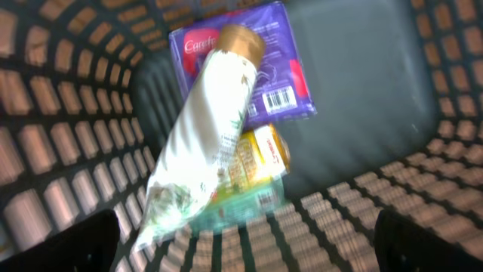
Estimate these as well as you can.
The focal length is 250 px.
Operator: Please estimate how far the purple packet at (x=281, y=102) lies ahead of the gripper tips along its pointing axis. Answer in centimetres. Round it.
Robot: 17 cm
Operator: Where is the purple packet at (x=281, y=102) left-right relative to the gripper fingers, and how far, in centimetres? Round it.
Robot: right by 4 cm
